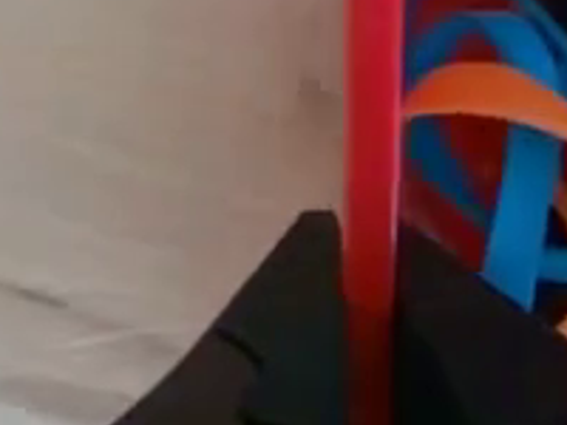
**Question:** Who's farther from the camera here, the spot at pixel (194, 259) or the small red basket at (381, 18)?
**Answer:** the spot at pixel (194, 259)

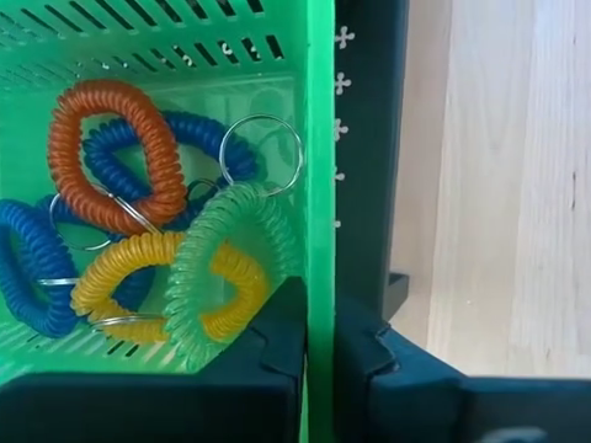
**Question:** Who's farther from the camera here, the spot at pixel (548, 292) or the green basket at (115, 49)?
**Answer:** the spot at pixel (548, 292)

